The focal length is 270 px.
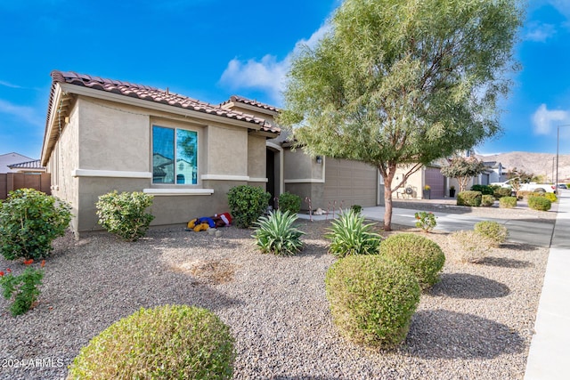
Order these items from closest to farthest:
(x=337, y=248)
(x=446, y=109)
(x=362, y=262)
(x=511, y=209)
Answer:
(x=362, y=262) → (x=337, y=248) → (x=446, y=109) → (x=511, y=209)

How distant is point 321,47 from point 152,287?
766cm

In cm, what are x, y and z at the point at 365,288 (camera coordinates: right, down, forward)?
(79, 97, 261)

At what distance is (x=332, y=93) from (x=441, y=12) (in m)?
3.18

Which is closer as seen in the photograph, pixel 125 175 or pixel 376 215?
pixel 125 175

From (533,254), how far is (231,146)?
28.7ft

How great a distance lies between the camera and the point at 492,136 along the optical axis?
7.95 metres

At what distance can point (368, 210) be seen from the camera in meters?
14.9

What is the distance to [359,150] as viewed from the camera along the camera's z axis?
7.79 metres

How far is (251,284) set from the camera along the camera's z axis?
4.25 m

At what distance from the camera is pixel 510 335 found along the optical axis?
9.77ft

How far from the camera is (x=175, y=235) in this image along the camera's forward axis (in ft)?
23.9

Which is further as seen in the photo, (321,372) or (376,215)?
(376,215)

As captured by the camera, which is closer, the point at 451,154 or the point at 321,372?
the point at 321,372

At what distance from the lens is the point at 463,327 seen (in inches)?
121

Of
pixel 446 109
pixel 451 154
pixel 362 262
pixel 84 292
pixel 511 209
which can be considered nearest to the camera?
pixel 362 262

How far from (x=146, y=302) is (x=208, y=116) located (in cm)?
604

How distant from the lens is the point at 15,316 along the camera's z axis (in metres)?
3.19

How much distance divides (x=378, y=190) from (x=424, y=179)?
1009 centimetres

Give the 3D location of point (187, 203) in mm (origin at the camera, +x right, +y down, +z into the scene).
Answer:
(-3052, 418, 8305)

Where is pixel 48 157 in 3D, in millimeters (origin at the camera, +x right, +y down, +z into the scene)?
(-15677, -2185, 17594)

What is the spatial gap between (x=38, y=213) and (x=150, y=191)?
255 centimetres

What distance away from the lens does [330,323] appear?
3.13 meters
